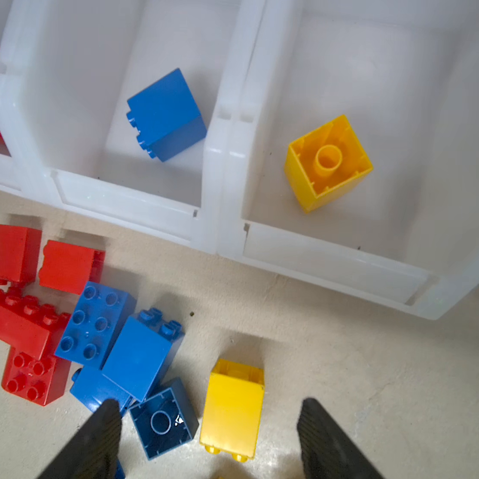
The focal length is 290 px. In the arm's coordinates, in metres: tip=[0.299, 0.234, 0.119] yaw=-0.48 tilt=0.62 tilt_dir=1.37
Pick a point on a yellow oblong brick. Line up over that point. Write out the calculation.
Yellow oblong brick: pixel (233, 410)
Where the gripper would land: (236, 354)
Error right in the picture ≈ 0.001 m
Error up in the picture ≈ -0.023 m
Picture right, in the arm's axes = (cos(yaw), sin(yaw)) = (cos(-0.48), sin(-0.48)) = (0.887, -0.462)
Picture up, in the arm's axes = (-sin(yaw), cos(yaw)) = (0.462, 0.887)
Move = error right · picture right + error up · picture up = 0.001 · (0.887, -0.462) + (-0.023) · (0.462, 0.887) = (-0.010, -0.021) m
Target = tip + move = (0.299, 0.234) + (-0.010, -0.021) = (0.289, 0.213) m
Length of the move = √((-0.010)² + (-0.021)²) = 0.023 m
Lined up before the move (within 0.02 m)? 0.023 ≥ 0.02, so no
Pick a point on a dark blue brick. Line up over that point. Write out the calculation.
Dark blue brick: pixel (163, 421)
Where the gripper would land: (236, 354)
Error right in the picture ≈ -0.045 m
Error up in the picture ≈ -0.037 m
Picture right, in the arm's axes = (cos(yaw), sin(yaw)) = (cos(-0.48), sin(-0.48)) = (0.887, -0.462)
Picture up, in the arm's axes = (-sin(yaw), cos(yaw)) = (0.462, 0.887)
Move = error right · picture right + error up · picture up = -0.045 · (0.887, -0.462) + (-0.037) · (0.462, 0.887) = (-0.057, -0.012) m
Target = tip + move = (0.299, 0.234) + (-0.057, -0.012) = (0.242, 0.222) m
Length of the move = √((-0.057)² + (-0.012)²) = 0.058 m
Lined up before the move (within 0.02 m)? 0.058 ≥ 0.02, so no
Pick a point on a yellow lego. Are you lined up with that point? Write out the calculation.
Yellow lego: pixel (329, 162)
Where the gripper would land: (236, 354)
Error right in the picture ≈ 0.056 m
Error up in the picture ≈ 0.106 m
Picture right, in the arm's axes = (cos(yaw), sin(yaw)) = (cos(-0.48), sin(-0.48)) = (0.887, -0.462)
Picture up, in the arm's axes = (-sin(yaw), cos(yaw)) = (0.462, 0.887)
Move = error right · picture right + error up · picture up = 0.056 · (0.887, -0.462) + 0.106 · (0.462, 0.887) = (0.099, 0.068) m
Target = tip + move = (0.299, 0.234) + (0.099, 0.068) = (0.398, 0.302) m
Length of the move = √(0.099² + 0.068²) = 0.120 m
Lined up (within 0.02 m)? 0.120 ≥ 0.02, so no
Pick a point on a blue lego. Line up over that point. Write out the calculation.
Blue lego: pixel (166, 114)
Where the gripper would land: (236, 354)
Error right in the picture ≈ -0.038 m
Error up in the picture ≈ 0.143 m
Picture right, in the arm's axes = (cos(yaw), sin(yaw)) = (cos(-0.48), sin(-0.48)) = (0.887, -0.462)
Picture up, in the arm's axes = (-sin(yaw), cos(yaw)) = (0.462, 0.887)
Move = error right · picture right + error up · picture up = -0.038 · (0.887, -0.462) + 0.143 · (0.462, 0.887) = (0.032, 0.144) m
Target = tip + move = (0.299, 0.234) + (0.032, 0.144) = (0.331, 0.378) m
Length of the move = √(0.032² + 0.144²) = 0.148 m
Lined up before the move (within 0.02 m)? 0.148 ≥ 0.02, so no
